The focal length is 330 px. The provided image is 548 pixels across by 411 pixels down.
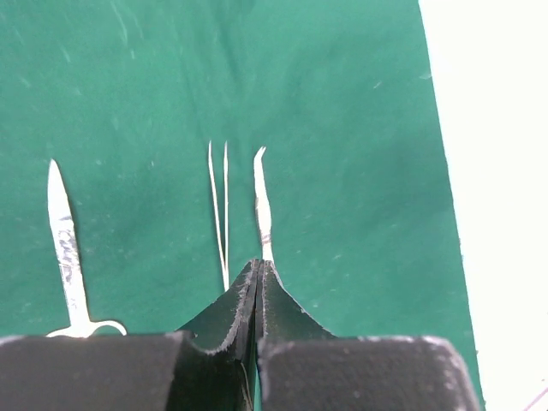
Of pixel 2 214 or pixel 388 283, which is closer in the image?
pixel 2 214

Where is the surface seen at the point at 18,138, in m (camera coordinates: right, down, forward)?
(-0.157, -0.042, 0.199)

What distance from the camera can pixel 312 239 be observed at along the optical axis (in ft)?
0.892

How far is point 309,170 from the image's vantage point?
0.265m

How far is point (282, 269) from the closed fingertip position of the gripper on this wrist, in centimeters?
12.0

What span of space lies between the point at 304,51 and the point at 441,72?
13.6 centimetres

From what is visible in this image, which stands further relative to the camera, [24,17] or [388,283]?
[388,283]

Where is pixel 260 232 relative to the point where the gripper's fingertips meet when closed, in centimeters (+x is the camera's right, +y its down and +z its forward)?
(-0.6, -0.6, 10.7)

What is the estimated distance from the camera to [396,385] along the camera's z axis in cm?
3.1

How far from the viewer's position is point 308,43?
0.254 metres

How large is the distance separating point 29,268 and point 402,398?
9.64 inches

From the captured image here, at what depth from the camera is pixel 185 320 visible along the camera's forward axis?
24.3 cm

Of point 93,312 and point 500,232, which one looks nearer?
point 93,312

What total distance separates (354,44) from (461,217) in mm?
194

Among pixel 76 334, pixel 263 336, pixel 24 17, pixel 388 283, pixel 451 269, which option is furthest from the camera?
pixel 451 269

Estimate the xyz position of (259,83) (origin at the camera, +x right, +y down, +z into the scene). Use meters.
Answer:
(-0.015, -0.092, 0.244)

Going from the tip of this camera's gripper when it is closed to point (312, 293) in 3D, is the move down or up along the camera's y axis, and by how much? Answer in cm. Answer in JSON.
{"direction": "down", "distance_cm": 4.6}

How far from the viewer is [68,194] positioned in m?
0.211

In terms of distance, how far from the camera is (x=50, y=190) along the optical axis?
20.7cm

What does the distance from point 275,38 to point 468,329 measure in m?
0.335

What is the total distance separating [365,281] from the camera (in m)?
0.293

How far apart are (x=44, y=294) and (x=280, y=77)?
218 mm

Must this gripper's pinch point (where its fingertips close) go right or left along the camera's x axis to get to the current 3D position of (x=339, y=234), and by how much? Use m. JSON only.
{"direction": "right", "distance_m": 0.058}

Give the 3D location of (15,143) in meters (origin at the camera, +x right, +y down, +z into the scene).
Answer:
(-0.159, -0.039, 0.199)

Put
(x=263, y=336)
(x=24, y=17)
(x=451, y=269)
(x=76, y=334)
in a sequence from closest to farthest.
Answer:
(x=263, y=336) → (x=24, y=17) → (x=76, y=334) → (x=451, y=269)

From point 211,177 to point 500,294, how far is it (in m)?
0.332

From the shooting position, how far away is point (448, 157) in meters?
0.314
